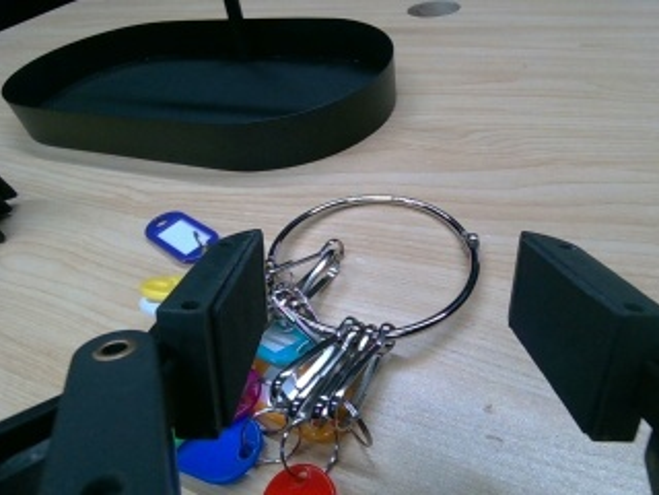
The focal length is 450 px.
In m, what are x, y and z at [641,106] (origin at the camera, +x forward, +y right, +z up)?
(0.243, 0.177, 0.080)

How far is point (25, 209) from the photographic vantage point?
260mm

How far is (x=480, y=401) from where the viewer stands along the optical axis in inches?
5.35

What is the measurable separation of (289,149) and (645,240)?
0.171 m

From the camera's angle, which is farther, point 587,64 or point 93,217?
point 587,64

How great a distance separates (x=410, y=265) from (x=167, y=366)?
12.6cm

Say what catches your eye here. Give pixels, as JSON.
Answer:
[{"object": "large metal ring", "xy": [402, 256]}]

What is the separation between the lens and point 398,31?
382 millimetres

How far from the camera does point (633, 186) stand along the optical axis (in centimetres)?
19.5

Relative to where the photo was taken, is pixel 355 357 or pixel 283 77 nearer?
pixel 355 357

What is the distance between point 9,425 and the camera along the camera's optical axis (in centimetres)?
6.5

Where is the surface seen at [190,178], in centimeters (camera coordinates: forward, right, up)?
(25.7, -7.8, 3.9)

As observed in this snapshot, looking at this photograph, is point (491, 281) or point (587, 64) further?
point (587, 64)

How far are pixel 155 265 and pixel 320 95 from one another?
16.6cm

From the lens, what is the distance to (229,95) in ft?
1.082

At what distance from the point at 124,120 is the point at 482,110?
0.692 ft

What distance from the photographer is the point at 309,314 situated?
0.158 metres

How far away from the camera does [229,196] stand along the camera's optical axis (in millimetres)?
238
